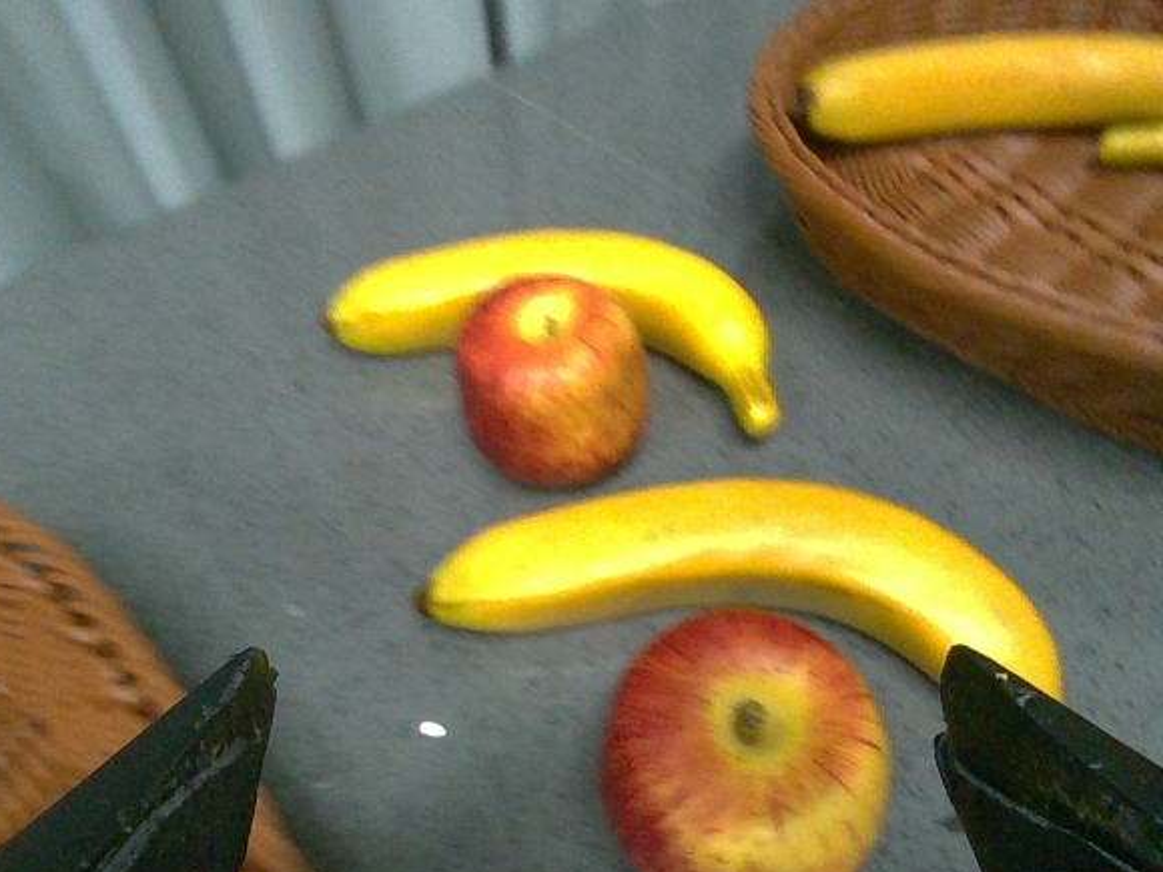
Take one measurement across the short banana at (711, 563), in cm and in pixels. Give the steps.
True size ~ 16.2 cm
Edges: (475, 537), (1029, 600)
Size in pixels = sqrt((1029 - 475)**2 + (600 - 537)**2) = 558 px
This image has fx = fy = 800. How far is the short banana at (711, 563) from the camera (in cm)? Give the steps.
Distance = focal length * true size / size in pixels = 800 * 16.2 / 558 = 23.2 cm
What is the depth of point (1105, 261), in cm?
34.4
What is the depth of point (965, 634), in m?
0.22
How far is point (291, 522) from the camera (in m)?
0.31
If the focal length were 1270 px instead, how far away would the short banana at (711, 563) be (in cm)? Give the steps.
Distance = focal length * true size / size in pixels = 1270 * 16.2 / 558 = 36.9 cm
